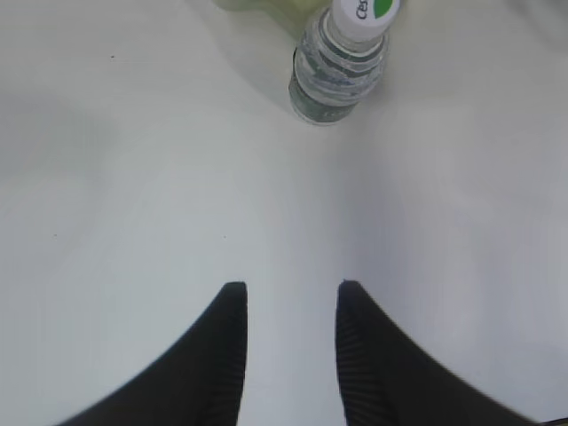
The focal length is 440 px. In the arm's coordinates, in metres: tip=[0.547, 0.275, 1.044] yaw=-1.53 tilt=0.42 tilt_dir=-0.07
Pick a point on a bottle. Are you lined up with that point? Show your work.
Bottle: at (342, 51)
Spot straight below the gripper: (273, 252)
Error right in the image ≈ 0.035 m
Error up in the image ≈ 0.127 m
Image right, in the arm's axes = (cos(yaw), sin(yaw)) = (cos(-1.53), sin(-1.53)) = (0.041, -0.999)
Image up, in the arm's axes = (-sin(yaw), cos(yaw)) = (0.999, 0.041)
Move = error right × image right + error up × image up = 0.035 × (0.041, -0.999) + 0.127 × (0.999, 0.041) = (0.128, -0.030) m
Goal = tip + move = (0.547, 0.275) + (0.128, -0.030) = (0.675, 0.245) m
Length of the move = √(0.128² + (-0.030)²) = 0.131 m
Lined up (within 0.02 m)? 0.131 ≥ 0.02, so no
